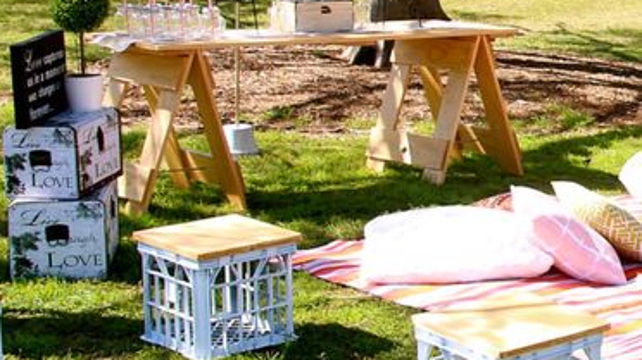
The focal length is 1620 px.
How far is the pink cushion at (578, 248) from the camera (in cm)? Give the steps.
Opposite edges: (531, 216), (624, 283)
Physical size: about 45.5 cm
Size in the image = sqrt((624 - 531)^2 + (283 - 216)^2) = 115 px
Distance = focal length * physical size / size in the image = 1620 * 45.5 / 115 = 641.0 cm
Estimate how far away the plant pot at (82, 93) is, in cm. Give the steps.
Opposite edges: (65, 93), (104, 93)
Physical size: about 15.5 cm
Size in the image = 104 - 65 = 39 px
Distance = focal length * physical size / size in the image = 1620 * 15.5 / 39 = 643.8 cm
